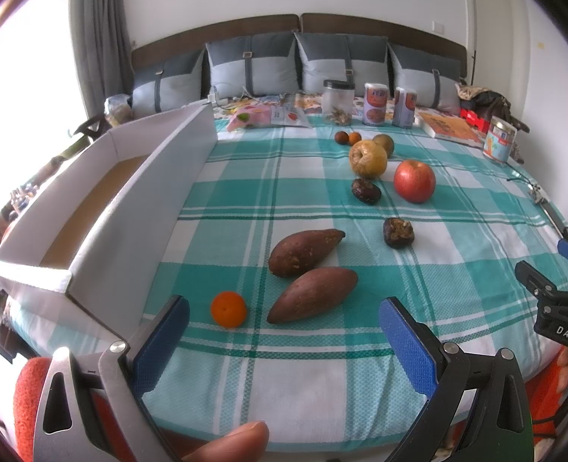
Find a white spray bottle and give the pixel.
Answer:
This photo doesn't show any white spray bottle.
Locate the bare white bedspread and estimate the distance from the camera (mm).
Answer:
I don't see any bare white bedspread in this image.
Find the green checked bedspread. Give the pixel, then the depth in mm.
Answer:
(323, 359), 167 mm
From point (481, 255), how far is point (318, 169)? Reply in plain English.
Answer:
The distance of point (481, 255) from point (318, 169) is about 290 mm.
